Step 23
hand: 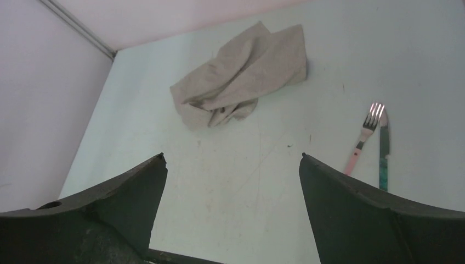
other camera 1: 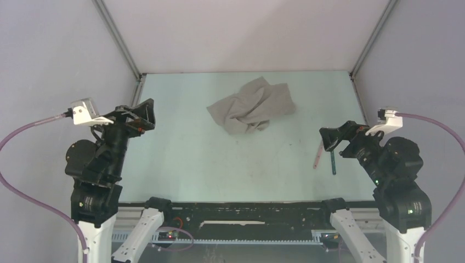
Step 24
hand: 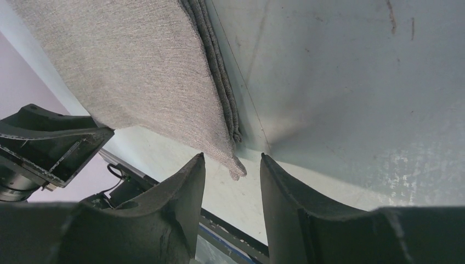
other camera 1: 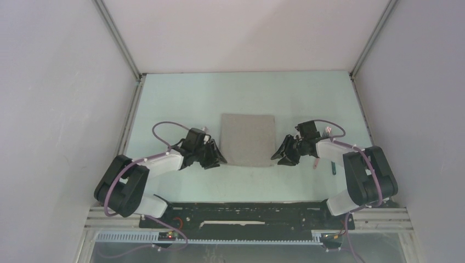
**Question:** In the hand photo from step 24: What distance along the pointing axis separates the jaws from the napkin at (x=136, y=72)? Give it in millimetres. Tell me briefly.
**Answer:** 74 mm or so.

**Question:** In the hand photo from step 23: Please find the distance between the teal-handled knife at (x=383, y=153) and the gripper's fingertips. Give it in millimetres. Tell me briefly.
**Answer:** It measures 407 mm.

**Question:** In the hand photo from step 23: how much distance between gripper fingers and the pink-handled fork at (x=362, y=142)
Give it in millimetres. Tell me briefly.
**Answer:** approx 406 mm

